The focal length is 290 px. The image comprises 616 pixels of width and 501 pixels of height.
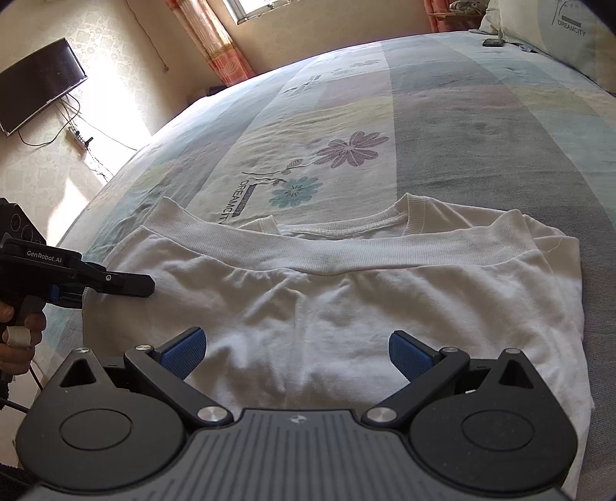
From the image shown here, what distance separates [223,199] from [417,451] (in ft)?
1.400

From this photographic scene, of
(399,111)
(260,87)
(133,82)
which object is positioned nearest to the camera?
(399,111)

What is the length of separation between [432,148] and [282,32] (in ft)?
7.739

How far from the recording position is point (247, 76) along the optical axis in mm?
2045

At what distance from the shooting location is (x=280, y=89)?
779mm

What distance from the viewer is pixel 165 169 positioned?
67.7 cm

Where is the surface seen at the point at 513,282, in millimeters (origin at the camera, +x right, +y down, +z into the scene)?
(149, 13, 158)

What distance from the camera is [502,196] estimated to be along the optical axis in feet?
0.731

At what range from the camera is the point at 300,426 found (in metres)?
0.054

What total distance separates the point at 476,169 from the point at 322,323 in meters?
0.238

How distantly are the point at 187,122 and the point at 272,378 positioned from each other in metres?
1.166

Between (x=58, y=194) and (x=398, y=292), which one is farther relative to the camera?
(x=58, y=194)

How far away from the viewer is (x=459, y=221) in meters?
0.217

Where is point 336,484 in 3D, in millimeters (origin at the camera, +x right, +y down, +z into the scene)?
(6, 37, 38)

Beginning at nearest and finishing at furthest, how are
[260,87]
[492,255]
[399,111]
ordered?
1. [492,255]
2. [399,111]
3. [260,87]

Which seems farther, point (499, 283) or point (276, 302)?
point (276, 302)

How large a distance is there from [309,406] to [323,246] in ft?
0.454

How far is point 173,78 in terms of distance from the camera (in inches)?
79.19

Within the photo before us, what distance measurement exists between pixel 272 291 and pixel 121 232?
48.1cm

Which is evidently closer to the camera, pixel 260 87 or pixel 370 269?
pixel 370 269

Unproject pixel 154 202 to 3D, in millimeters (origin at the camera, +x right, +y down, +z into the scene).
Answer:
(-307, -133, 550)

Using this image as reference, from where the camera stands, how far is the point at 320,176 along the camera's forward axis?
363 mm

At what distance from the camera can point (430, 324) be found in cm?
17.3
